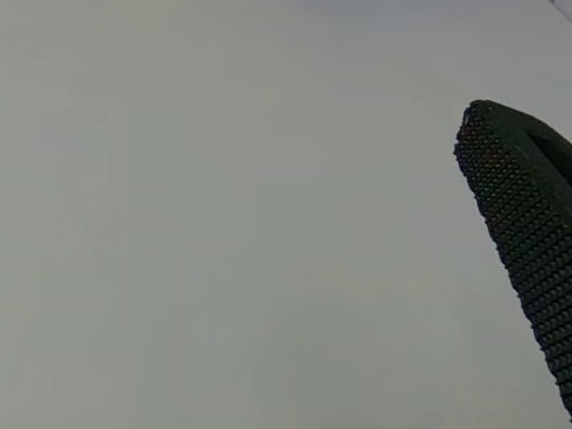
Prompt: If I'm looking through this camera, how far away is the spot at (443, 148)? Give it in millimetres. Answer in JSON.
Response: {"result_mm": 363}

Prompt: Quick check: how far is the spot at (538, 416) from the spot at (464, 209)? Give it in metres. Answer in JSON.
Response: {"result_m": 0.097}

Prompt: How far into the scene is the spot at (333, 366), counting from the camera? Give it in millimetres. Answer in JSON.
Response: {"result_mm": 266}

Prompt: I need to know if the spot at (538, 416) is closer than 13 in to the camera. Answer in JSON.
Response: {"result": true}

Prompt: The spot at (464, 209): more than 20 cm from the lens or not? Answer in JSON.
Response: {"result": true}

